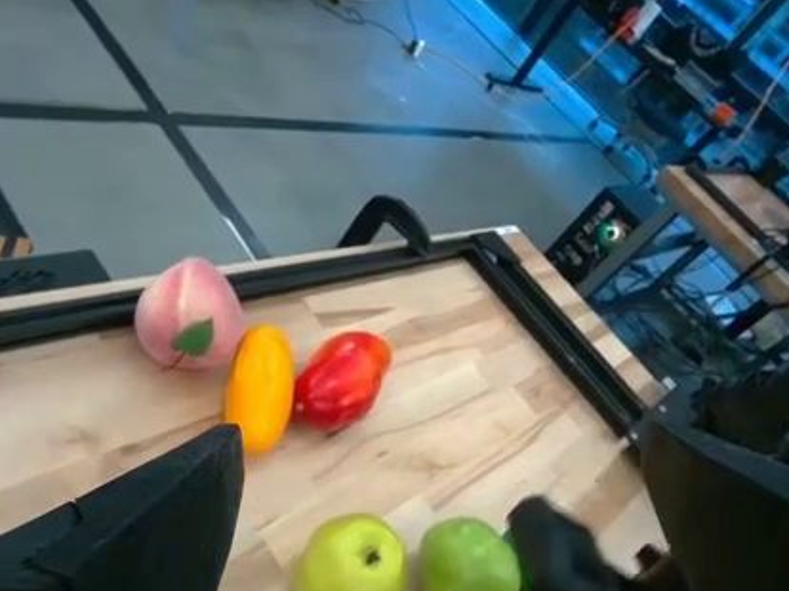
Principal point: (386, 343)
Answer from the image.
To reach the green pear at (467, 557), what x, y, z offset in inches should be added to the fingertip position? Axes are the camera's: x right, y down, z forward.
[1.8, 5.1, 12.6]
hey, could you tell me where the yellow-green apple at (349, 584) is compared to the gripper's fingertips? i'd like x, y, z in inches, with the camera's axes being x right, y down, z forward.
[-1.3, 5.0, 10.5]
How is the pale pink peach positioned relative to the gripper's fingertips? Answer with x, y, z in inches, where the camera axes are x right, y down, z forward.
[-6.0, -2.1, 13.0]
